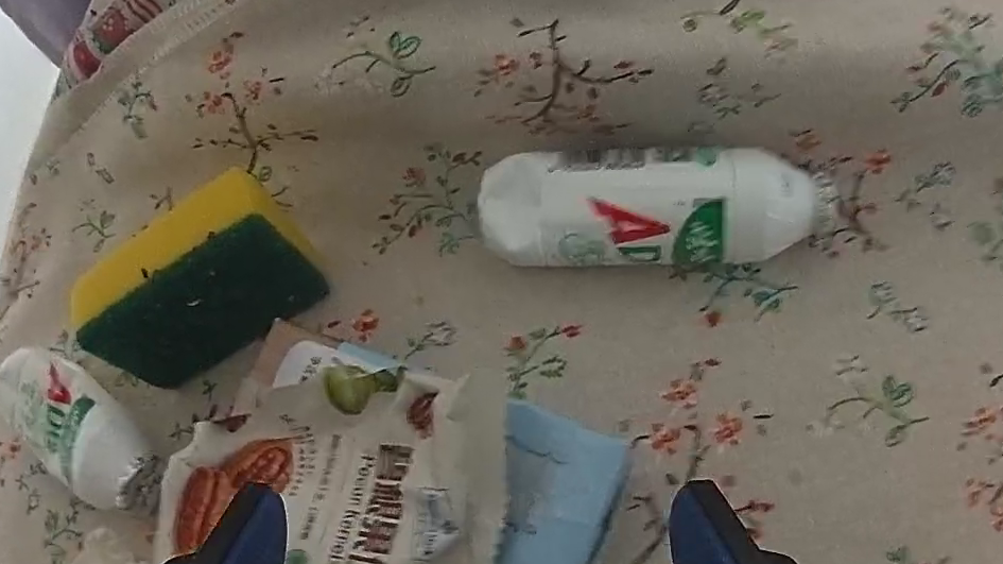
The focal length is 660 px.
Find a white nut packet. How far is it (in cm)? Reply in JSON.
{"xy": [348, 511], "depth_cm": 15.8}
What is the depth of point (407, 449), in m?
0.161
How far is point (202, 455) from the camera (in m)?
0.165
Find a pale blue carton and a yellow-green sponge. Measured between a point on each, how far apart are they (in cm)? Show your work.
Pale blue carton: at (561, 511), depth: about 15.9 cm
Yellow-green sponge: at (200, 275), depth: about 20.6 cm
Offset across the image: about 13.1 cm
Depth offset = 20.6 - 15.9 = 4.7 cm
Distance = sqrt(offset across the image^2 + depth offset^2) = sqrt(13.1^2 + 4.7^2) = 13.9 cm
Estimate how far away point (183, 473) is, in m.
0.164
